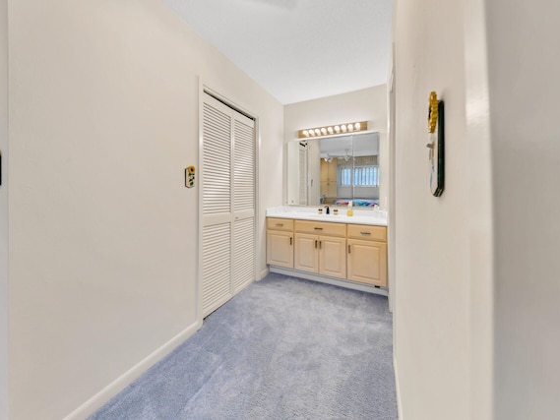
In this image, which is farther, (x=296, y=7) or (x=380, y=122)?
(x=380, y=122)

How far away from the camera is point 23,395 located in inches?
37.6

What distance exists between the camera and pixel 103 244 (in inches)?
49.5

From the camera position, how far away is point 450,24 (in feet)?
1.45

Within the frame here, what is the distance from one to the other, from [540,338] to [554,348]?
0.01 m

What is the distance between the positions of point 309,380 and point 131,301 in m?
1.17

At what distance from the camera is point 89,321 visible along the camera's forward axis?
3.91ft

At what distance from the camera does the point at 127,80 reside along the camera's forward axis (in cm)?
136

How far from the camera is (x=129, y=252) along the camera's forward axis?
1397 millimetres

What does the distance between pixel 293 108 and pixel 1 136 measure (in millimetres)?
3086

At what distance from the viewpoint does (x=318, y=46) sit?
85.2 inches

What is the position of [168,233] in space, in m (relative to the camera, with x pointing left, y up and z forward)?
(0.79, -0.17, 1.67)

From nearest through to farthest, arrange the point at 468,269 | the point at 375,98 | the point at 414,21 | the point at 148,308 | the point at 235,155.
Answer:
the point at 468,269, the point at 414,21, the point at 148,308, the point at 235,155, the point at 375,98

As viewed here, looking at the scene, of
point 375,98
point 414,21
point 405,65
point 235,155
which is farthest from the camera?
point 375,98

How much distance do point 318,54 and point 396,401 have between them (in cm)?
266

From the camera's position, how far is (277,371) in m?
1.54

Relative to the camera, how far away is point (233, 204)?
2501 mm

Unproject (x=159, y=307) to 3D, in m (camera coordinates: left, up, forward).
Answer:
(0.82, -0.66, 1.60)

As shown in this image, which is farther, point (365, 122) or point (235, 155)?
point (365, 122)

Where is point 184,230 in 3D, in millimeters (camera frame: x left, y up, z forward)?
(730, -156, 1801)

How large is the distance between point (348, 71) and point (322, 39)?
635mm

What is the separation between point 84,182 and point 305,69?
227 centimetres

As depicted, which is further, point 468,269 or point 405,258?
point 405,258
